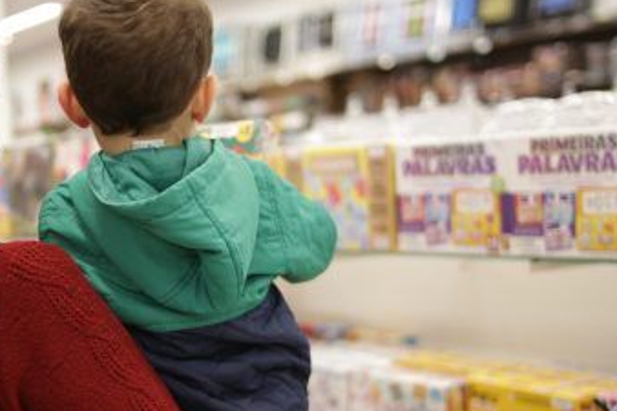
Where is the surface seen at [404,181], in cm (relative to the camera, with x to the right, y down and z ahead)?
(22, -5, 220)

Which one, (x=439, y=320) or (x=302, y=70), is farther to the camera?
(x=302, y=70)

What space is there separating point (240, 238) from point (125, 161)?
154mm

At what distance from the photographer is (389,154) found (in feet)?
7.29

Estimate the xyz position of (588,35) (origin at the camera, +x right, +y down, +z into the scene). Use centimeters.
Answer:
(174, -105, 611)

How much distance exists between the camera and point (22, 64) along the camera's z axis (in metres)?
4.45

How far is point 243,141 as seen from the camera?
1622mm

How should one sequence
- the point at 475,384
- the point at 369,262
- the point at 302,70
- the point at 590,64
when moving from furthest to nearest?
the point at 302,70 > the point at 590,64 > the point at 369,262 > the point at 475,384

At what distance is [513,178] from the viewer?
1986mm

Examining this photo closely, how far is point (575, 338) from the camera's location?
8.00ft

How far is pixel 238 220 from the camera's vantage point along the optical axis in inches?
40.2

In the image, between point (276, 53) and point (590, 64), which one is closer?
point (590, 64)

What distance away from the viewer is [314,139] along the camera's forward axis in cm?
275

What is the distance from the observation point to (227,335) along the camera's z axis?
3.41ft

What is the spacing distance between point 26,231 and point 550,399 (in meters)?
1.67

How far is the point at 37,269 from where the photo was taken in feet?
2.94

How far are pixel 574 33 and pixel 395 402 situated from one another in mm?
4435

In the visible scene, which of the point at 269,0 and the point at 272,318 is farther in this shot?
the point at 269,0

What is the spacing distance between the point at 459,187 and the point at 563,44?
14.2ft

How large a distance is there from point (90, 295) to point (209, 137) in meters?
0.26

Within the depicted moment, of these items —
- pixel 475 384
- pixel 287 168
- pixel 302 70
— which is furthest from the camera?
pixel 302 70

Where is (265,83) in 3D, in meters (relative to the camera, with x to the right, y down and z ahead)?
(-0.37, -1.03, 8.00)

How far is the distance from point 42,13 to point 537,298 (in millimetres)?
1591
